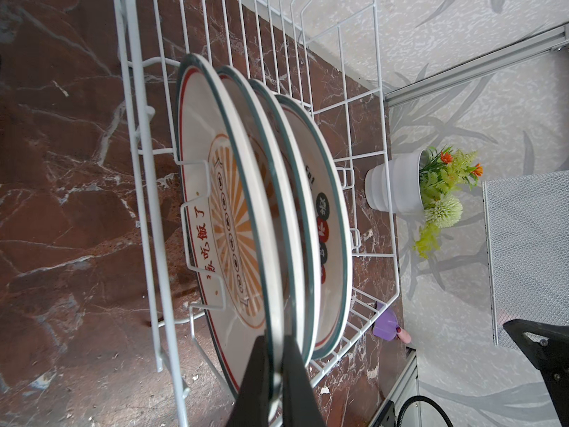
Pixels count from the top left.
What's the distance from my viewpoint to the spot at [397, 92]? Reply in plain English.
Depth: 722 millimetres.
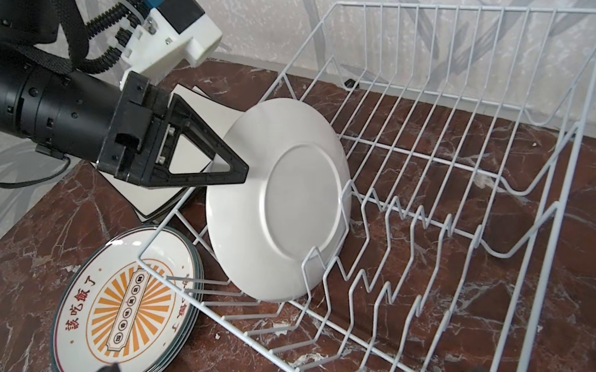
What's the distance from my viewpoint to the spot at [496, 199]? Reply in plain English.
Depth: 407 millimetres.
